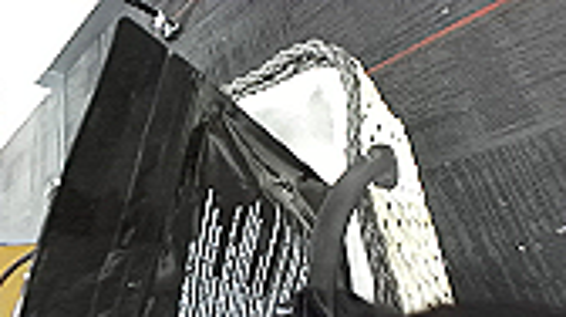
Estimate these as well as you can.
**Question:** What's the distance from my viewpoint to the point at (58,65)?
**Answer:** 169.4 centimeters.

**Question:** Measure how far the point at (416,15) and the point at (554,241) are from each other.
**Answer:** 48.0 centimeters.

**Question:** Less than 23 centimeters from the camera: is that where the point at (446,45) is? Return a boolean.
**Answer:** False

